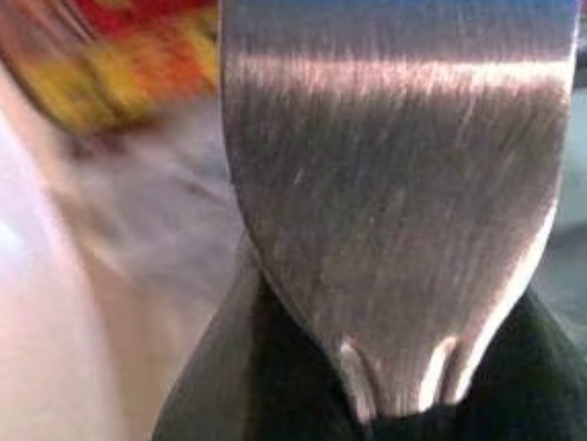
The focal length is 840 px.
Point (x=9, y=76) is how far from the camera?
roughly 38.3 centimeters
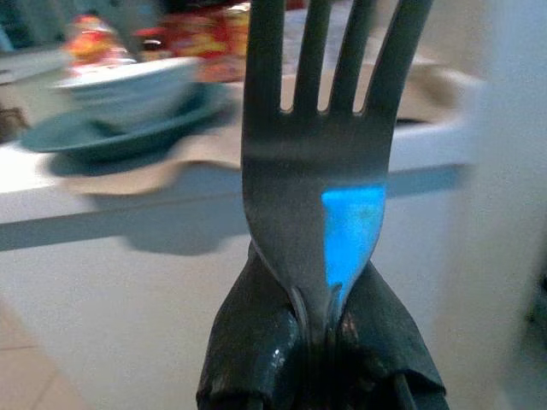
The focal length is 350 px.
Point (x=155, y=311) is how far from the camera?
roughly 42.0 centimeters
